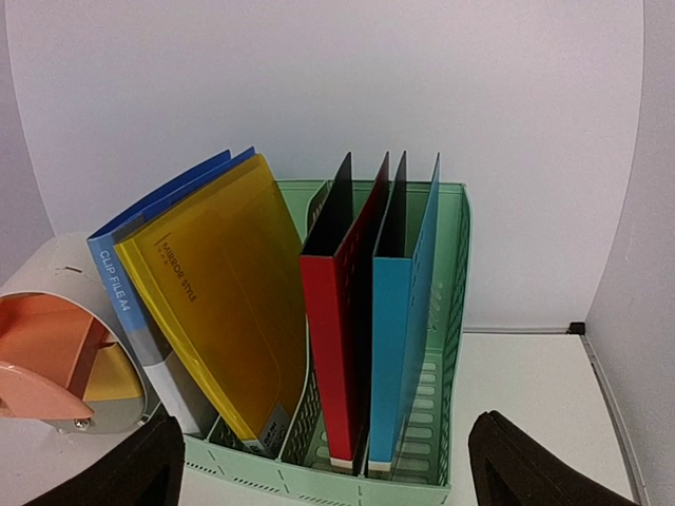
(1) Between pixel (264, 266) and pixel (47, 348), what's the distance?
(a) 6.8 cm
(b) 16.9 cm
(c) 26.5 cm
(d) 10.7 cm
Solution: (c) 26.5 cm
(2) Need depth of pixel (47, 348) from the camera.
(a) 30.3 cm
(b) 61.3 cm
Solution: (a) 30.3 cm
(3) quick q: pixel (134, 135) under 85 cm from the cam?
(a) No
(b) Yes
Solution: (b) Yes
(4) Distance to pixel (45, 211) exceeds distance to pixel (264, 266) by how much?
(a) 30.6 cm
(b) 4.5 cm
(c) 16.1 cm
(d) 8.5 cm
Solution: (a) 30.6 cm
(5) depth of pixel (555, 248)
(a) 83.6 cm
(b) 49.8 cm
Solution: (b) 49.8 cm
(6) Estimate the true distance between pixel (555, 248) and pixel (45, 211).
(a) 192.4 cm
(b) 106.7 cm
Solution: (b) 106.7 cm
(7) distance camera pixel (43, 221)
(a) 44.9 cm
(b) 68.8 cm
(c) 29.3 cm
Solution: (b) 68.8 cm
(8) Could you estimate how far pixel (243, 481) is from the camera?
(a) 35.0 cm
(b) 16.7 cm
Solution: (a) 35.0 cm
